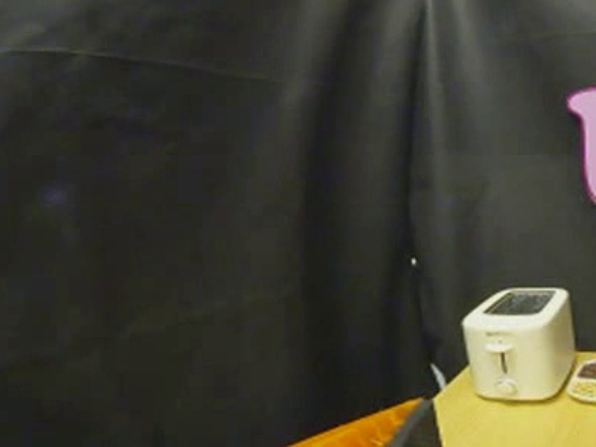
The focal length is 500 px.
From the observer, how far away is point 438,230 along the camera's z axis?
86.3cm

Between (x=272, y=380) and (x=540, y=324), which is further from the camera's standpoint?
(x=272, y=380)

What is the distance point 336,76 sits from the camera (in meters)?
0.785

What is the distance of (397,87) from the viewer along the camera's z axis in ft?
2.782

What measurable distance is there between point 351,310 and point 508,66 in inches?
21.63

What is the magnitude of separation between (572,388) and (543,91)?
1.826 feet

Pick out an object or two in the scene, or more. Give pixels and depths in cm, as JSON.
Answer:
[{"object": "white toaster", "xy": [517, 342], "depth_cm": 58.1}]

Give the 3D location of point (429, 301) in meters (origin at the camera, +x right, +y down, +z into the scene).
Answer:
(0.250, 0.172, 0.908)

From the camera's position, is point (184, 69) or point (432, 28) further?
point (432, 28)

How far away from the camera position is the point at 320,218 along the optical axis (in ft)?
2.588

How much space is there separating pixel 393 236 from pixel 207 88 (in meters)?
0.454

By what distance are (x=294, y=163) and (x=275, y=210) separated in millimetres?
85

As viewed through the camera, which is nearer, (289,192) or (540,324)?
(540,324)

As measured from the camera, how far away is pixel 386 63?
83.3cm

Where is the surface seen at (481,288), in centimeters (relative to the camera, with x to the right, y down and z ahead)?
(33.0, 13.6, 83.2)

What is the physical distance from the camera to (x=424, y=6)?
84.6cm

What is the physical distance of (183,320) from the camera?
0.650m

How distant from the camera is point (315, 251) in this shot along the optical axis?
78.6 cm
